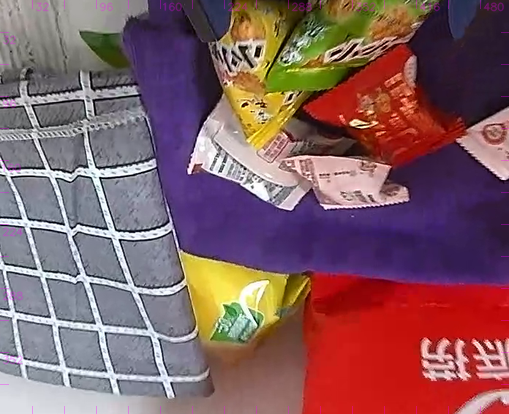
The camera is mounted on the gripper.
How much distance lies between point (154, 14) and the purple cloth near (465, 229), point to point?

Just about 22.2 cm.

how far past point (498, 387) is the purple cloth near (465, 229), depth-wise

About 5.5 cm.

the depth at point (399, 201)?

Roughly 25.3 cm.

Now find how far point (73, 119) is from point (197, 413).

My estimate is 23.3 cm.

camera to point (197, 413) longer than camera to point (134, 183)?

Yep.

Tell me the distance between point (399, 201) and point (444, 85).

Roughly 7.5 cm.

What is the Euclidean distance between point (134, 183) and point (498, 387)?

23.1 cm or so.

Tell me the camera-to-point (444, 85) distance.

Around 20.6 cm.

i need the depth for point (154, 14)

The camera is 17.7 cm from point (154, 14).

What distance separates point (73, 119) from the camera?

23.1 cm.

